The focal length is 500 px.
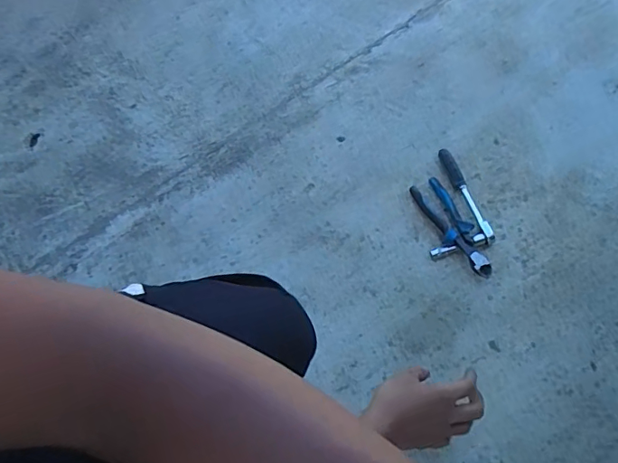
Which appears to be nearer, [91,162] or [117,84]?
[91,162]

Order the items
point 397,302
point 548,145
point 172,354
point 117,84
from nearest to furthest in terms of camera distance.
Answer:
point 172,354
point 397,302
point 548,145
point 117,84

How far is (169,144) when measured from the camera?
97.6 cm

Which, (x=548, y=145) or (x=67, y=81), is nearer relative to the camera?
(x=548, y=145)

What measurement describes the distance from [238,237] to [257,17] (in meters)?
0.545

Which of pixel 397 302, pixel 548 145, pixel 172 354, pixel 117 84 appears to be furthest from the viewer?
pixel 117 84

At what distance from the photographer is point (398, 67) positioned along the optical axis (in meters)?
1.032

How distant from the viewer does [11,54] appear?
1.117 m

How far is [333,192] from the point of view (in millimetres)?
907

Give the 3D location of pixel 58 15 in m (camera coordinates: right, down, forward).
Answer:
(-0.585, -0.503, 1.170)

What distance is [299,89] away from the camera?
3.348ft

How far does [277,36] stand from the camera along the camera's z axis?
1.097 metres

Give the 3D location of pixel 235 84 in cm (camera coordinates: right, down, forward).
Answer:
(-15.1, -30.1, 103.0)

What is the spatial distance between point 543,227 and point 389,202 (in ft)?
0.863

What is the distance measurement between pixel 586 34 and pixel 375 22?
44.2cm

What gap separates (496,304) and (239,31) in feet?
2.551

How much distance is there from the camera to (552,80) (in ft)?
3.307

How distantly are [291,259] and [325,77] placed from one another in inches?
15.93

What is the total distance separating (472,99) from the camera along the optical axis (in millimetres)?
990

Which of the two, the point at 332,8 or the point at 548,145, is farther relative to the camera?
the point at 332,8

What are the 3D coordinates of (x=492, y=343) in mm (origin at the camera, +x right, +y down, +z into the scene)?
(283, 172, 772)

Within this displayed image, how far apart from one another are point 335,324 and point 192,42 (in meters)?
0.692

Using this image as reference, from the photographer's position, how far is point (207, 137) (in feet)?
3.199
